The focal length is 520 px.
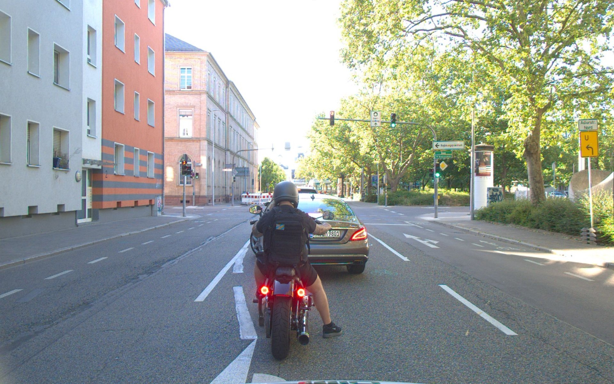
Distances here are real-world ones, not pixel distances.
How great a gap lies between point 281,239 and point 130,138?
22.4 metres

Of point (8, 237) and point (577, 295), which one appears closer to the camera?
point (577, 295)

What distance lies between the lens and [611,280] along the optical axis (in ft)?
30.9

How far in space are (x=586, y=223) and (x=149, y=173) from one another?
22349 millimetres

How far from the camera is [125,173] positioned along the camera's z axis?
2458 centimetres

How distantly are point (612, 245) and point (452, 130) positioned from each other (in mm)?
35736

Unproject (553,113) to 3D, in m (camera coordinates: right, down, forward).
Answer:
(10.34, -3.08, 22.16)

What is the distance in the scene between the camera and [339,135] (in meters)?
70.2

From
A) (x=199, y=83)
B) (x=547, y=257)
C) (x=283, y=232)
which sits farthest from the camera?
(x=199, y=83)

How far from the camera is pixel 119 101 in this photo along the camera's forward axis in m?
24.4

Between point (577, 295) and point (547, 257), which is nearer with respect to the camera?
point (577, 295)

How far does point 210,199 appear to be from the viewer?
1980 inches

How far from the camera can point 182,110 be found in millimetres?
48200

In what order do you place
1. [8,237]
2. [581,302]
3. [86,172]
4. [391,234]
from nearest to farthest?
1. [581,302]
2. [8,237]
3. [391,234]
4. [86,172]

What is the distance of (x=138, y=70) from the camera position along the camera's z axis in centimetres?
2635

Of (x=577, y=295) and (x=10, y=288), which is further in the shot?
(x=10, y=288)

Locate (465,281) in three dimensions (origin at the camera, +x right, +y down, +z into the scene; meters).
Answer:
(2.66, 1.53, 8.96)

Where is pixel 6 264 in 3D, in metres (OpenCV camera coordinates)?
(-6.32, 1.50, 10.69)

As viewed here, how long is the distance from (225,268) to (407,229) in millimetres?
12212

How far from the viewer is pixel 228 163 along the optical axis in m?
60.6

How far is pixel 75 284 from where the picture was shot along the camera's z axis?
28.5 feet

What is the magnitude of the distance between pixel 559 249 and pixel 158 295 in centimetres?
1106

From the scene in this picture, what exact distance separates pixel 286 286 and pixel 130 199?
73.6ft
